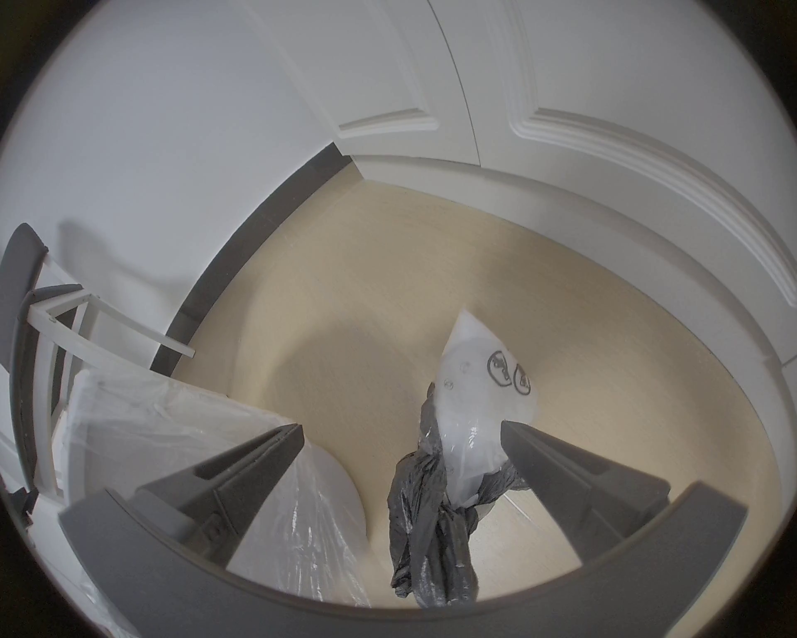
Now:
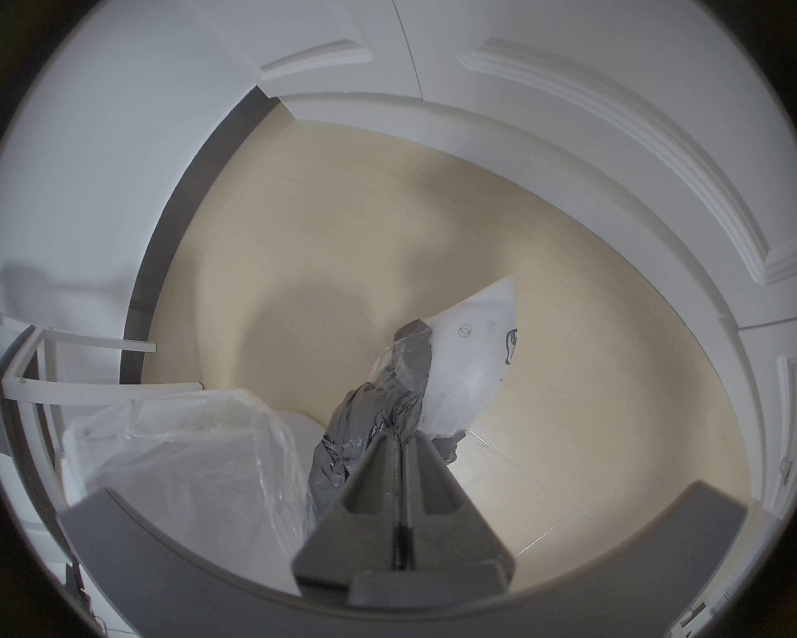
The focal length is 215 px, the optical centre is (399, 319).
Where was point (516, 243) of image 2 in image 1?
[565, 300]
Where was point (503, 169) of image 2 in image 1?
[552, 230]
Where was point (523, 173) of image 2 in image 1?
[571, 233]
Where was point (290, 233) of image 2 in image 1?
[347, 275]
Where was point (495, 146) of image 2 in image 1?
[545, 208]
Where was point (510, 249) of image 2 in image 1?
[559, 306]
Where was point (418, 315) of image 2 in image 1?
hidden
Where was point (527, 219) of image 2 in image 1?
[576, 277]
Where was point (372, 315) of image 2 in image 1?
[417, 361]
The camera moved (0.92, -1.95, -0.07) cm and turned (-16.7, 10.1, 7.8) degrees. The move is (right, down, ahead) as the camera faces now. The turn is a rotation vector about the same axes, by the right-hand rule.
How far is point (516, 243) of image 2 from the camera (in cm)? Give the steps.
In image 1: (565, 300)
Lens distortion: too large to triangulate
Depth ≈ 21.1 cm
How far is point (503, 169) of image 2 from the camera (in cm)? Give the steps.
In image 1: (552, 230)
Lens distortion: too large to triangulate
Depth ≈ 20.4 cm
